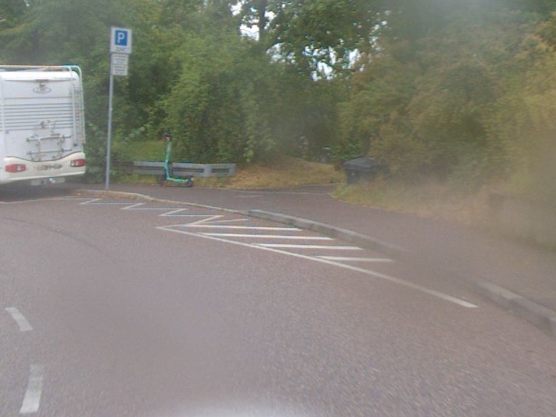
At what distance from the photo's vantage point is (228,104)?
28.0 m

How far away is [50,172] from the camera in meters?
26.1

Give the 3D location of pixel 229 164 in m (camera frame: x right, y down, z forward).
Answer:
(-1.17, -1.02, 26.86)

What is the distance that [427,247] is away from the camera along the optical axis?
13655 mm

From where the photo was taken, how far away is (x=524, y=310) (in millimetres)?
9223

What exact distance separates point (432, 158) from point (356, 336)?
1143cm

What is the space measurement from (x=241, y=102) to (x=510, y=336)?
20.3 metres

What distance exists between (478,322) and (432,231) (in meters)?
6.69

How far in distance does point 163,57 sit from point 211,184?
19.9ft

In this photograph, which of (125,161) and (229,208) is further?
(125,161)

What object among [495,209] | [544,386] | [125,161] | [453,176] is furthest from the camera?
[125,161]

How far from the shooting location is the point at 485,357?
7.69 meters

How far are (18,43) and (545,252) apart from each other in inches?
868

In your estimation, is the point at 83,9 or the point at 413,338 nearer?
the point at 413,338

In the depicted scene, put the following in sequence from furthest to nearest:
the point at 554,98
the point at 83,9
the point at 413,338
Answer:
the point at 83,9, the point at 554,98, the point at 413,338

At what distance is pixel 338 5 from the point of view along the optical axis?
24.4m

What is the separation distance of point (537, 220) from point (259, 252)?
3.69 m

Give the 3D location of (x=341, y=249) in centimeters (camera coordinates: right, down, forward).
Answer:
(85, 52, 1477)

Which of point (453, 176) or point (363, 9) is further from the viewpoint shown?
point (363, 9)

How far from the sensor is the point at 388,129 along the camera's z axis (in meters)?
19.9

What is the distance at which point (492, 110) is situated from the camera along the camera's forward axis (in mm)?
18347

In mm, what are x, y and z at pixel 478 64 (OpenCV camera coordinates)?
(3259, -2242, 17668)

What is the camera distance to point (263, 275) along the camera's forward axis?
1245 cm
